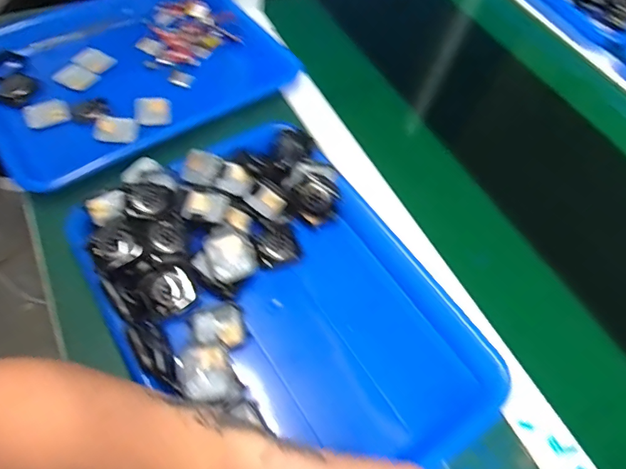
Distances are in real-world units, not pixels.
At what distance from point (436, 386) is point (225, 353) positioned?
0.557ft

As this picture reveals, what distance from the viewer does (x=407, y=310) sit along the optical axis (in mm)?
419

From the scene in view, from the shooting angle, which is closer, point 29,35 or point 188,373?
point 188,373

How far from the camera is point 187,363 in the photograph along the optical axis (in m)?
0.35

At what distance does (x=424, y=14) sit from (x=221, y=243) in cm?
58.2

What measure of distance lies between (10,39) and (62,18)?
6.4cm

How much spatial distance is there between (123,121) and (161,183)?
0.369 ft

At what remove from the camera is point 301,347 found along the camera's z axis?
39.1 cm

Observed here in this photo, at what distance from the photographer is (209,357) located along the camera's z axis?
0.36 metres

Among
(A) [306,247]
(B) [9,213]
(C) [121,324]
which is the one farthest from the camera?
(B) [9,213]

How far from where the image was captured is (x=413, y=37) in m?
0.78

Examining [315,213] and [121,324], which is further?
[315,213]

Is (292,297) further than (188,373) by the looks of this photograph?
Yes

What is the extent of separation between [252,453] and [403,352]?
0.18 meters

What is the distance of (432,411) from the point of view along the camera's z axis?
0.37 metres

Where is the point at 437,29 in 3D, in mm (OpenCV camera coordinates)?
(213, -354, 792)

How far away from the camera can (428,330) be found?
40.9 cm

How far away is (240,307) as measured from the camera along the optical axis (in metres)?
0.39

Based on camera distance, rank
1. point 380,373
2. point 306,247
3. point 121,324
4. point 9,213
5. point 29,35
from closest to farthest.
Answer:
point 121,324 < point 380,373 < point 306,247 < point 29,35 < point 9,213

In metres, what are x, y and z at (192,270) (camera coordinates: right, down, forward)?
(-0.100, 0.029, 0.374)

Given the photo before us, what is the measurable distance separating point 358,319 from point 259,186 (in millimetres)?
153

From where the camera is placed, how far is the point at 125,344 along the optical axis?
33.9 centimetres

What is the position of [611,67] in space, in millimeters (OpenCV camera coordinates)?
(404, -228, 647)
